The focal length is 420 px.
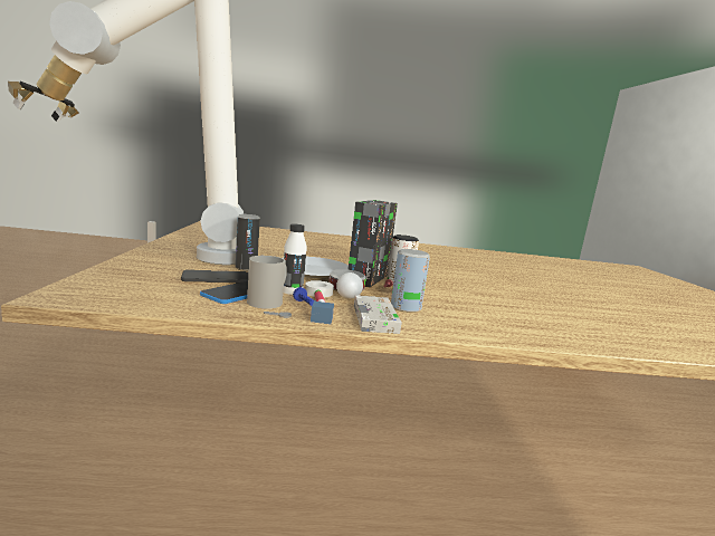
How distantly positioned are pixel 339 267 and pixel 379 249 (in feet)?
0.51

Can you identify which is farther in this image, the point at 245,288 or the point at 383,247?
the point at 383,247

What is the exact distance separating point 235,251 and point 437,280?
0.54 metres

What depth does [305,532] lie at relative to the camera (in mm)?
1426

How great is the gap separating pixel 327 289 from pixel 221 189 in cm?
38.9

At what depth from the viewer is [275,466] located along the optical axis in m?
1.71

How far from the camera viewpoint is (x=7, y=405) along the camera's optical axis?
1.89 meters

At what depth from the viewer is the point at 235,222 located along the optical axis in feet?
3.47

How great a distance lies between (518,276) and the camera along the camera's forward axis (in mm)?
1345

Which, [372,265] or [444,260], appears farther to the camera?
[444,260]

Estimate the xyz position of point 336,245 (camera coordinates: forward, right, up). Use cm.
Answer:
(151.0, -7.4, 8.1)

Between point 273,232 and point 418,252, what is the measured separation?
2.852 feet

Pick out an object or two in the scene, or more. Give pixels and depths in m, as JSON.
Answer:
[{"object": "box", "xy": [377, 315], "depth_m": 0.764}, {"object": "block", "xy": [322, 313], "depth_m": 0.755}, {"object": "can", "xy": [246, 240], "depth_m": 1.015}]

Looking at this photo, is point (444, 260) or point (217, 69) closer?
point (217, 69)

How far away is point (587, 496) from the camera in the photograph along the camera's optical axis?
1.75 meters

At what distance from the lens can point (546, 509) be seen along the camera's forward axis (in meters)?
1.65

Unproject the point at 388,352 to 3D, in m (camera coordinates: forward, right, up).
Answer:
(0.735, 0.053, -0.146)

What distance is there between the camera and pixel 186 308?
0.75 metres
